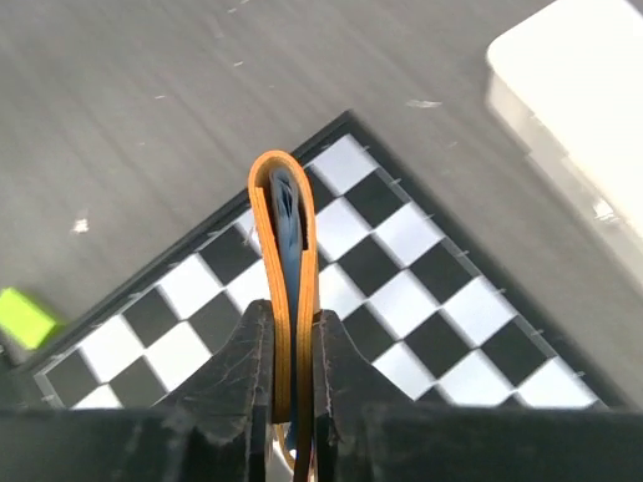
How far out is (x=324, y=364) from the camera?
0.329 ft

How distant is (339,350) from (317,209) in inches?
11.43

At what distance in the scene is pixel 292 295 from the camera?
0.136 meters

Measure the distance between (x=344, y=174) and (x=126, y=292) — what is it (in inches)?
7.19

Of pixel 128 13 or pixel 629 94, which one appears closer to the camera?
pixel 629 94

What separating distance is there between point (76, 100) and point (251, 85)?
15.6cm

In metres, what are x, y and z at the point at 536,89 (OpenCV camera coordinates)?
(0.164, -0.116, 0.419)

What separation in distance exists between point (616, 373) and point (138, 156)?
1.292 ft

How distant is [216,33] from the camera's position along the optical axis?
1.553ft

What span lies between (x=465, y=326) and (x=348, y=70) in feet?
0.754

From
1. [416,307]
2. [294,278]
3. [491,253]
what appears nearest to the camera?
[294,278]

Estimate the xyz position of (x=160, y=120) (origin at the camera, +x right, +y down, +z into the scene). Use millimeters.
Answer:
(-137, -102, 454)

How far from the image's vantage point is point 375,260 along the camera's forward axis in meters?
0.380

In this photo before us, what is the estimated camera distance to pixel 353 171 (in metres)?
0.401

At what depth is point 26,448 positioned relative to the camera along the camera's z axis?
0.032m

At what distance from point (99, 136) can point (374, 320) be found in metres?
0.282

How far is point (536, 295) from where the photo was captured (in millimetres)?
381

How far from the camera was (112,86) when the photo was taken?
0.468 m

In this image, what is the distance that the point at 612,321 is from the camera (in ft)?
1.221

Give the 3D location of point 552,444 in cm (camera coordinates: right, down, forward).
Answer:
(1.4, 1.3, 3.3)

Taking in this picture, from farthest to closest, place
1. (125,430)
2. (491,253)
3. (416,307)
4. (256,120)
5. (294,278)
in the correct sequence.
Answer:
(256,120)
(491,253)
(416,307)
(294,278)
(125,430)

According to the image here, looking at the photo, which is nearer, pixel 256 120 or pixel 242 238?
pixel 242 238

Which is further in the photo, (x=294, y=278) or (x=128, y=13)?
(x=128, y=13)
